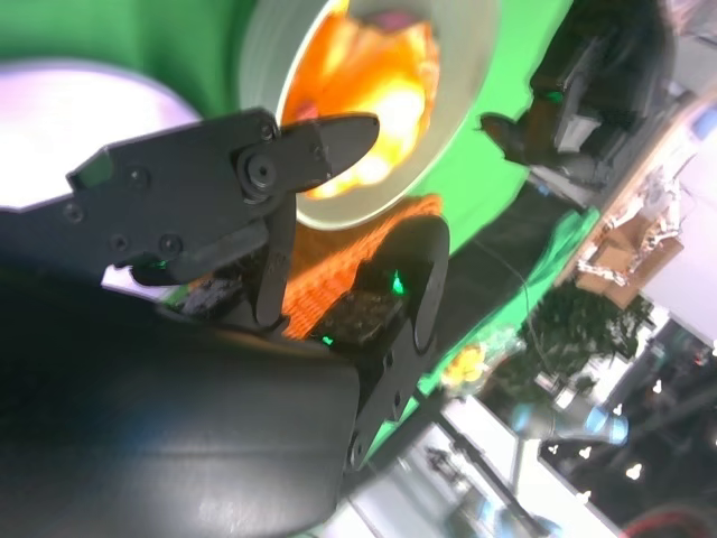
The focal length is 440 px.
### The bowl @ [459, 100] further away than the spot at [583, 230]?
no

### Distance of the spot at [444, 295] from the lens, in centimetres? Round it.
112 cm

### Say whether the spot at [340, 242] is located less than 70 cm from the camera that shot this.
yes

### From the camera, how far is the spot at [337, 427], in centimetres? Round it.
10 cm

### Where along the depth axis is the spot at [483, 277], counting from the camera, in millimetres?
1151 mm

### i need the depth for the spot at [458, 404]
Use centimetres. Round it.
196 cm

